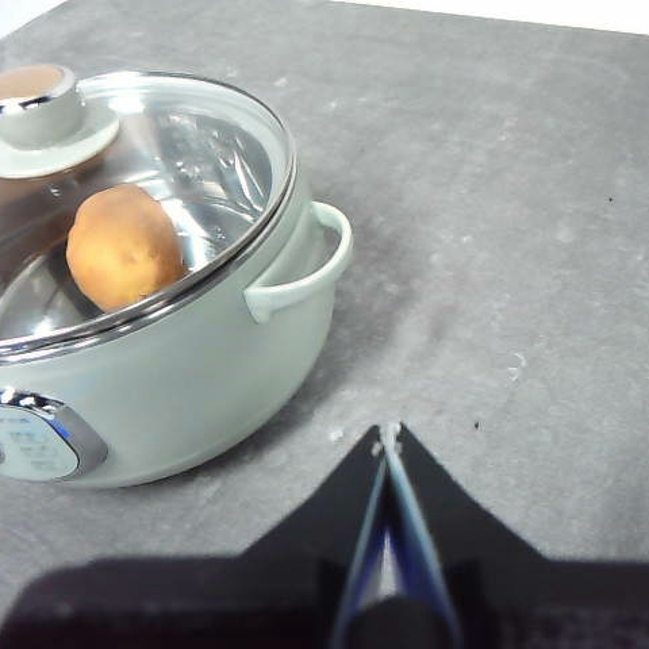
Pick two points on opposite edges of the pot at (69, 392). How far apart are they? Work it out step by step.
Real size ~ 25.3 cm
Edges: (142, 482), (152, 74)
Size in the image = sqrt((152 - 142)**2 + (482 - 74)**2) = 408 px
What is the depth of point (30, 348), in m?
0.257
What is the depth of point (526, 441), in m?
0.360
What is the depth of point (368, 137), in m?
0.579
